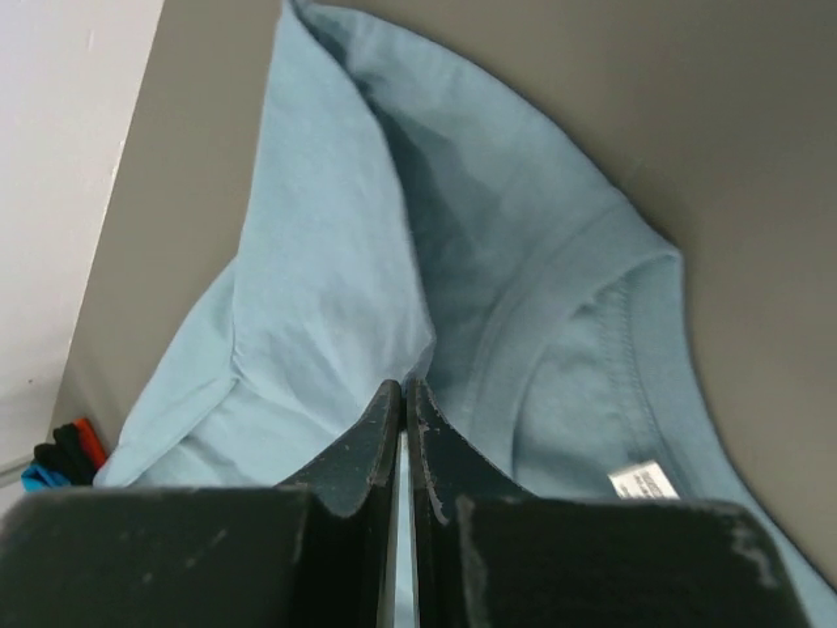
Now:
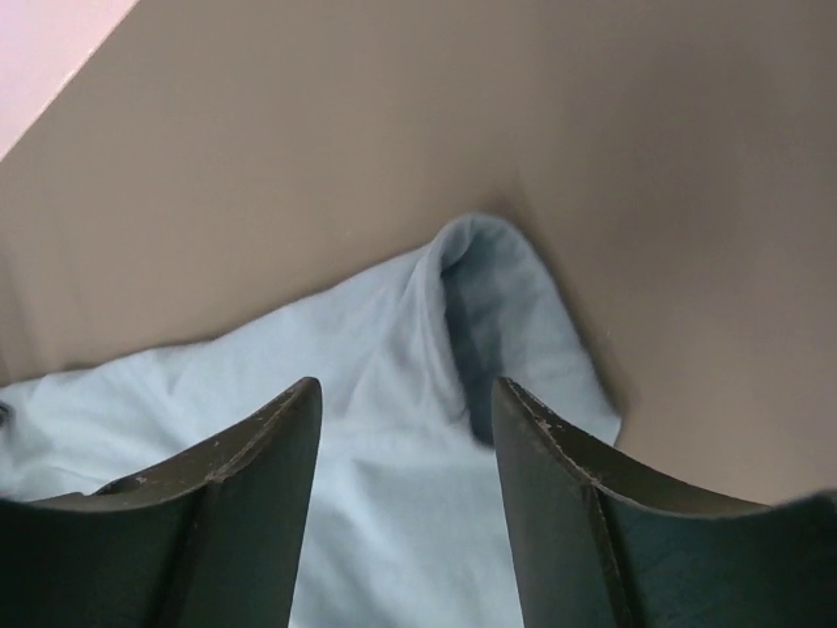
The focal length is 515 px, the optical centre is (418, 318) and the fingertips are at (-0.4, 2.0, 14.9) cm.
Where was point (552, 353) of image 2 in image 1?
[576, 201]
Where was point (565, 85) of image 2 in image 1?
out of view
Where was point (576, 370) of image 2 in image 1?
[611, 212]
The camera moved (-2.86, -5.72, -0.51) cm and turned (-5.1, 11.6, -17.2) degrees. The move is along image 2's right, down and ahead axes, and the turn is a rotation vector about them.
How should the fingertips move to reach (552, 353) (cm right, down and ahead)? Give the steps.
In image 1: (576, 201)
Lens distortion: small
Corrected for the turn = (576, 201) rotated by (5.1, -11.6, 17.2) degrees = (504, 195)
Shift in y = 195 − 353 = -158 px
Pixels from centre = 195 − 318 = -123 px
Depth = (focal length × move down − pixels from centre × move ahead) ÷ shift = (515 × (-5.72) − (-123) × (-0.51)) ÷ (-158) = (-2945.8 − 62.73) ÷ (-158) = -3008.53 ÷ (-158) = 19.0 cm
Right of the camera = (x − centre x) × depth ÷ focal length = (552 − 418) × 19.0 ÷ 515 = 4.9 cm
Down from the camera = (y − centre y) × depth ÷ focal length = (353 − 318) × 19.0 ÷ 515 = 1.3 cm
Offset = (right, down, depth) − fingertips = (4.9, 1.3, 19.0) − (-0.4, 2.0, 14.9) = (5.3, -0.7, 4.1) cm
Between the fingers? no
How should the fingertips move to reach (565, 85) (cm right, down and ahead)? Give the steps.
In image 1: out of view, so can't triangulate
Depth by eye ≈ 18.1 cm
Right of the camera = (x − centre x) × depth ÷ focal length = (565 − 418) × 18.1 ÷ 515 = 5.2 cm
Down from the camera = (y − centre y) × depth ÷ focal length = (85 − 318) × 18.1 ÷ 515 = -8.2 cm
Offset = (right, down, depth) − fingertips = (5.2, -8.2, 18.1) − (-0.4, 2.0, 14.9) = (5.6, -10.2, 3.2) cm
Between the fingers? no
